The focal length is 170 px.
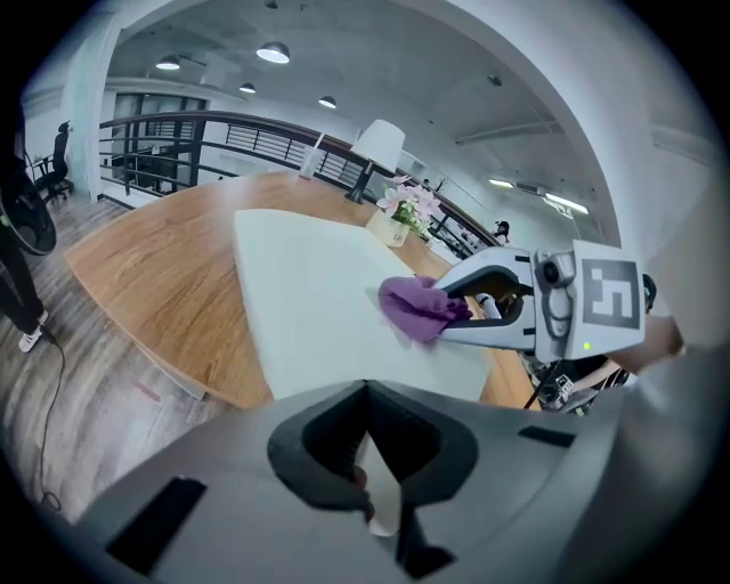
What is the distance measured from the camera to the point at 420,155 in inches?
169.06

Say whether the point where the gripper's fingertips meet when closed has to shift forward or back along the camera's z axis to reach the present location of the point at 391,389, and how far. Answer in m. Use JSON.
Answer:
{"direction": "back", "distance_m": 0.019}

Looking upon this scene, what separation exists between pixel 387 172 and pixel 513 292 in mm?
898

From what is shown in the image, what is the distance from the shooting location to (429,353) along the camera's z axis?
0.162 metres

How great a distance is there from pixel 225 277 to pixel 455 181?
6.485 m

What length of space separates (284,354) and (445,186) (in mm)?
6472

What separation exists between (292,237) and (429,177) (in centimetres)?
621.5

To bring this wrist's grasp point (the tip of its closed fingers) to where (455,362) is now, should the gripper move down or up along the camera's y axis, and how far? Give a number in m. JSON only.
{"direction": "down", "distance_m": 0.022}

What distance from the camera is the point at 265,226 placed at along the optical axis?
0.179 metres

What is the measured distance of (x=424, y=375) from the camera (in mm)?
143

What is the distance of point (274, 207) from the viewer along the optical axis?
362 mm

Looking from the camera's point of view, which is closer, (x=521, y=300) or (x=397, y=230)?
(x=521, y=300)

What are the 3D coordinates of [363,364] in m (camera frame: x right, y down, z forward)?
(0.000, 0.055, 0.130)

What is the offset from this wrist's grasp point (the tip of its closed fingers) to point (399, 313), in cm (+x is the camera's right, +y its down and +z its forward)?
(2.7, -3.5, 5.4)

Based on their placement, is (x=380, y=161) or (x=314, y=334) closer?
(x=314, y=334)

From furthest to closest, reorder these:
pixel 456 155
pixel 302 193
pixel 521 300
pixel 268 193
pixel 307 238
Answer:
1. pixel 456 155
2. pixel 302 193
3. pixel 268 193
4. pixel 307 238
5. pixel 521 300

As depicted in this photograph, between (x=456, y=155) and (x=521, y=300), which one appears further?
(x=456, y=155)

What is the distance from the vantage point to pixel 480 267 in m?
0.150

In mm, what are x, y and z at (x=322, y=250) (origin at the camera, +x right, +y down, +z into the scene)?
(-49, -52, 197)

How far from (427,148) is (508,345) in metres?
6.183

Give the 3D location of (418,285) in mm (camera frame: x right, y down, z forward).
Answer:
(52, -8, 159)

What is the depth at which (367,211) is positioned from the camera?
69.3 centimetres

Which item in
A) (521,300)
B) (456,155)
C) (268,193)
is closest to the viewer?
(521,300)

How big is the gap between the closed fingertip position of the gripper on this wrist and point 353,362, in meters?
0.024

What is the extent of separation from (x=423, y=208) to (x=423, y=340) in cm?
37.8

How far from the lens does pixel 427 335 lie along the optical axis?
14.6cm

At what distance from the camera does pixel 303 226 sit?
0.217 meters
